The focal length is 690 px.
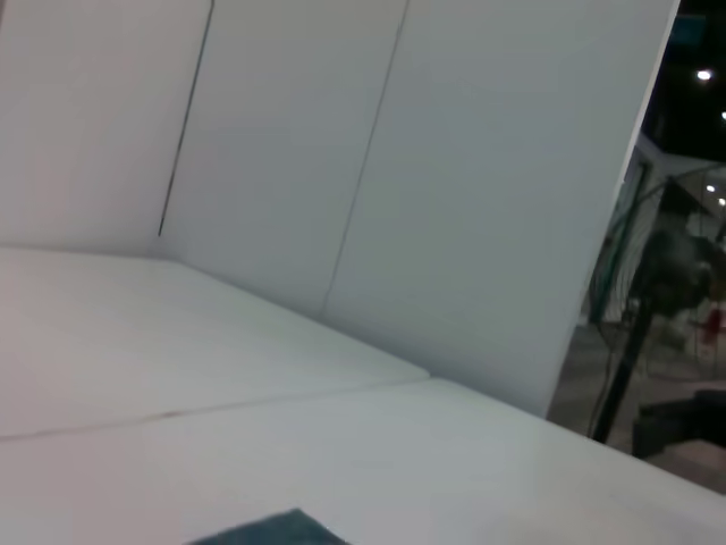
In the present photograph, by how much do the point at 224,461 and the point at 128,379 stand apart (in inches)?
6.50

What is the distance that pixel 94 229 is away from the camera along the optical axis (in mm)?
1147

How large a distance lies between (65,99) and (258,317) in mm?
435

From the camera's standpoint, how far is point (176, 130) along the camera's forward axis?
1.225m

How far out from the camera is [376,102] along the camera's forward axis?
1056mm

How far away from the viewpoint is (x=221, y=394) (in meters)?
0.645

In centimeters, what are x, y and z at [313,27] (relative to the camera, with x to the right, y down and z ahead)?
(-6.8, -40.4, 112.5)

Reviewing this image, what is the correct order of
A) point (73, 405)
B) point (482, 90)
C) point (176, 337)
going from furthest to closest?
point (482, 90) > point (176, 337) > point (73, 405)

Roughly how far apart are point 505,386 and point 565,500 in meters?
0.334

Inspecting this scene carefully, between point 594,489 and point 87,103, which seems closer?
point 594,489

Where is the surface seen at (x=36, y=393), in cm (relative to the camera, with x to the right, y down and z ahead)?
(-24.8, 9.1, 54.4)

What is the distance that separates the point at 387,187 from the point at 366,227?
0.223 feet

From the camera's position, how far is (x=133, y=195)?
1.191 metres

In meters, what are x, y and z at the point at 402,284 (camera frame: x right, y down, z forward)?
(0.068, 0.011, 1.016)

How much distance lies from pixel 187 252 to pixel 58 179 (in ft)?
0.849

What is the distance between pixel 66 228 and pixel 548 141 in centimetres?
74.3

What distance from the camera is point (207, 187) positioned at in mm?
1227

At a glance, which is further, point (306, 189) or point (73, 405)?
point (306, 189)

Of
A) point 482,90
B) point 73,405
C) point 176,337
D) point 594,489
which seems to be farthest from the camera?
point 482,90

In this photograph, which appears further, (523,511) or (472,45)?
(472,45)

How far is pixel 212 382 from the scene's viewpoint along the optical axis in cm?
67.2

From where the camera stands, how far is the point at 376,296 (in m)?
1.037

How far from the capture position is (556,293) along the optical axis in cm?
90.8
